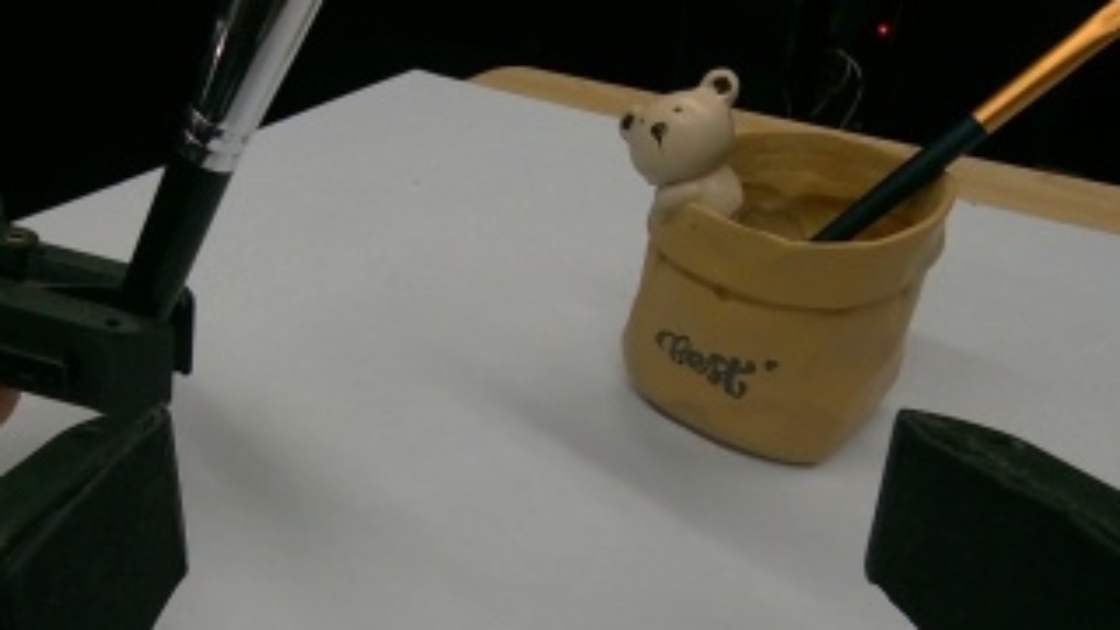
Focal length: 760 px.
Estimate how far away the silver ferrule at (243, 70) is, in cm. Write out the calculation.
Actual size: about 1.2 cm
Edges: (209, 56), (276, 85)
Size in the image = sqrt((276 - 209)^2 + (85 - 56)^2) = 73 px
Distance from the camera = focal length * actual size / size in the image = 760 * 1.2 / 73 = 12.5 cm
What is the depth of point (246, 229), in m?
0.404
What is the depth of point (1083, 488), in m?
0.070
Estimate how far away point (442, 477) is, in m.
0.245
